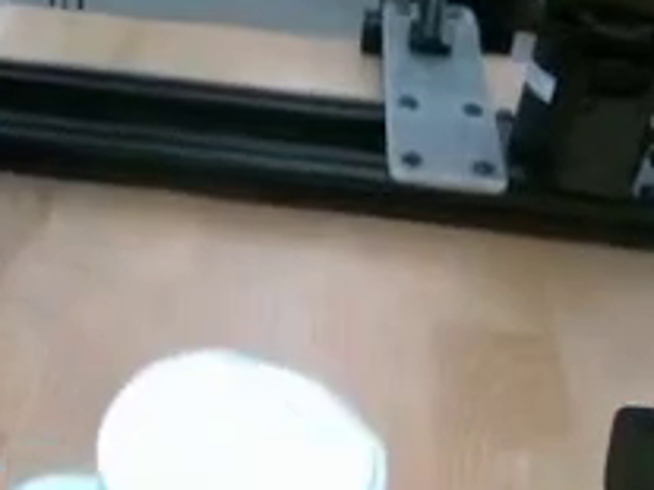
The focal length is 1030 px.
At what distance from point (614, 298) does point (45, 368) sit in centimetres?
22.5

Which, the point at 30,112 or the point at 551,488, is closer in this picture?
the point at 551,488

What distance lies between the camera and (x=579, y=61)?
42.2 centimetres

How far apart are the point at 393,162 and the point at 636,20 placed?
0.107 metres

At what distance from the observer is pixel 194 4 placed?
8.880 ft

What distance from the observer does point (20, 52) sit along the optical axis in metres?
0.536

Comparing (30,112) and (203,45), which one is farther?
(203,45)

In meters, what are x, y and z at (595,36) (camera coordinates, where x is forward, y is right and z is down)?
(0.414, 0.100, -0.080)

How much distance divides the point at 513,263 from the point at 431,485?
0.432ft

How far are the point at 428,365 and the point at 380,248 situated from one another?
0.072m

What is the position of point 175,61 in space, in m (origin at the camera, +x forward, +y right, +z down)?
(0.545, -0.083, -0.098)

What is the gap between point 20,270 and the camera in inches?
15.41

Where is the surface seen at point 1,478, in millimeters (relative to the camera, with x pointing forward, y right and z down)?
(306, -102, 73)

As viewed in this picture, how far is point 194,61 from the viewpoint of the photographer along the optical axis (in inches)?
21.53

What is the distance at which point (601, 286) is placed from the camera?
16.97 inches

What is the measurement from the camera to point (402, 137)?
1.513ft

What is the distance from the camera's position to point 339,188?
0.448 metres

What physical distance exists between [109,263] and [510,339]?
156 mm

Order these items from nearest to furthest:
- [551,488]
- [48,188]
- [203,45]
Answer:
1. [551,488]
2. [48,188]
3. [203,45]

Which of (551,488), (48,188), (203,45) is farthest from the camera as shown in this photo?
(203,45)

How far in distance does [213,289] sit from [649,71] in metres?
0.189

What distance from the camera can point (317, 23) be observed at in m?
2.686
